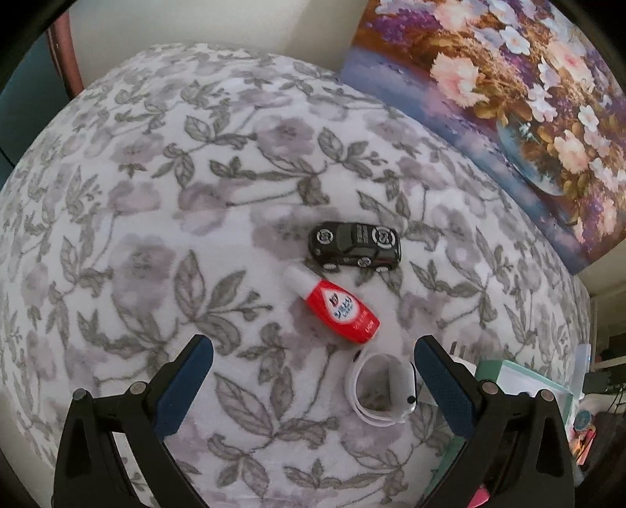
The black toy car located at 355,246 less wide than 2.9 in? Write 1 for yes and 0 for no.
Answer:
1
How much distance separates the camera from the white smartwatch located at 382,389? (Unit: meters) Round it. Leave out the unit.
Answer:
0.16
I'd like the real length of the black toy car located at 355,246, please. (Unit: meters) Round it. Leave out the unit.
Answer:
0.07
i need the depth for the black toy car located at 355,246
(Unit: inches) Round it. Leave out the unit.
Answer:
7
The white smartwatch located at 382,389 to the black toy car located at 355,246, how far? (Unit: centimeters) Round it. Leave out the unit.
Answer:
11
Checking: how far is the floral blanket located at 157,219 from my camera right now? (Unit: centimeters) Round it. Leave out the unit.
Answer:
17
